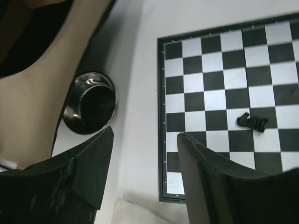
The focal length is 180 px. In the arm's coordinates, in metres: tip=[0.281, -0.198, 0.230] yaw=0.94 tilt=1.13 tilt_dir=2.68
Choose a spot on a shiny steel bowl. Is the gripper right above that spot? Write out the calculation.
Shiny steel bowl: at (89, 103)
Spot straight below the gripper: (185, 147)
Gap right in the picture ≈ -0.213 m
Gap up in the picture ≈ 0.104 m
Picture right, in the arm's axes = (cos(yaw), sin(yaw)) = (cos(0.94), sin(0.94)) = (0.590, 0.808)
Picture up, in the arm's axes = (-sin(yaw), cos(yaw)) = (-0.808, 0.590)
Move = gap right * picture right + gap up * picture up = -0.213 * (0.590, 0.808) + 0.104 * (-0.808, 0.590) = (-0.210, -0.111) m
New position = tip + move = (0.281, -0.198) + (-0.210, -0.111) = (0.071, -0.309) m
Distance to move = sqrt((-0.210)^2 + (-0.111)^2) = 0.238 m
Lined up (within 0.02 m)? 0.238 >= 0.02, so no
